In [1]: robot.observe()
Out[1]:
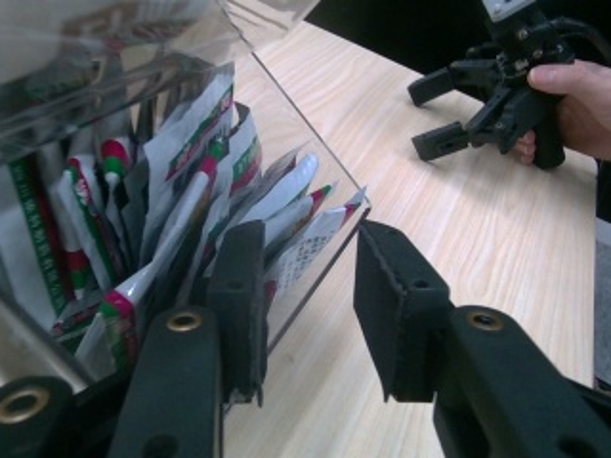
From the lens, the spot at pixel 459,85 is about 15.9 inches away.
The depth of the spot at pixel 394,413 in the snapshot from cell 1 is 8.1 inches.
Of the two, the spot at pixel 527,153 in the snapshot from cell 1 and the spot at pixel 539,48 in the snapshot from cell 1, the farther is the spot at pixel 527,153 in the snapshot from cell 1.
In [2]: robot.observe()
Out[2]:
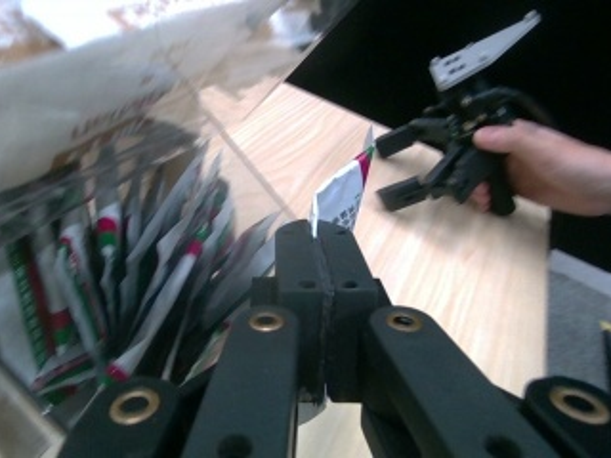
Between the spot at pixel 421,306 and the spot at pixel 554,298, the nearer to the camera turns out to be the spot at pixel 421,306.
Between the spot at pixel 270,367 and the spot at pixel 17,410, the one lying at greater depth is the spot at pixel 17,410.
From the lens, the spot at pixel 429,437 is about 2.1 inches away.
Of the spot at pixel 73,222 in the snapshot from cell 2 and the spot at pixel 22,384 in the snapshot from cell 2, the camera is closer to the spot at pixel 22,384 in the snapshot from cell 2.
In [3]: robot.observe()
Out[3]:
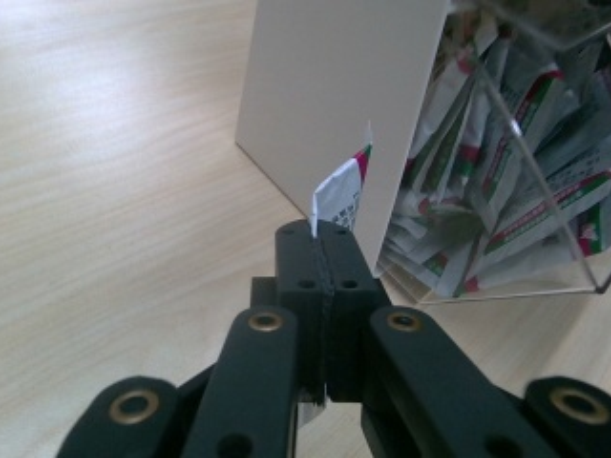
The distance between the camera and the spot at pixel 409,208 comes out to 7.7 inches.
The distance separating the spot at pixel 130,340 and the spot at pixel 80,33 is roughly 9.8 inches.
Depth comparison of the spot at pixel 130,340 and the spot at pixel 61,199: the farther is the spot at pixel 61,199.
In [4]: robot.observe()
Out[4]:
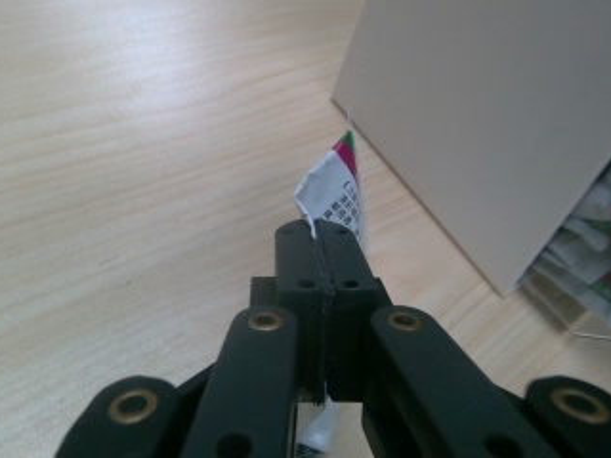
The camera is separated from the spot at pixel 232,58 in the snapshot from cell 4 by 8.4 inches.
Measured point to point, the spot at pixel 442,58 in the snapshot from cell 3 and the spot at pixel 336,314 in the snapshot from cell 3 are 4.6 inches apart.
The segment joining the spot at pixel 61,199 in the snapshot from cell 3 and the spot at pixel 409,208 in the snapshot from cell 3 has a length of 6.8 inches.
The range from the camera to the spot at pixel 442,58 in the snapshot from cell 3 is 6.2 inches.
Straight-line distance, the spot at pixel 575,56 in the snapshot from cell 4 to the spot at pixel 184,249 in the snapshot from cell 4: 5.3 inches.
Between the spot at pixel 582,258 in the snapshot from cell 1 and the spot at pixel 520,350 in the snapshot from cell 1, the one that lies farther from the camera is the spot at pixel 582,258 in the snapshot from cell 1.
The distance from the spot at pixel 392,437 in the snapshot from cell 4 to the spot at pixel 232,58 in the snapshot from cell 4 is 7.8 inches.
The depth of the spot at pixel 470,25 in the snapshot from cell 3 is 5.9 inches.
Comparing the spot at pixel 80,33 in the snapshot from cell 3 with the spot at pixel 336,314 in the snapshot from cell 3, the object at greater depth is the spot at pixel 80,33 in the snapshot from cell 3.
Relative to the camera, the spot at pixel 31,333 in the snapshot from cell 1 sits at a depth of 3.4 inches.
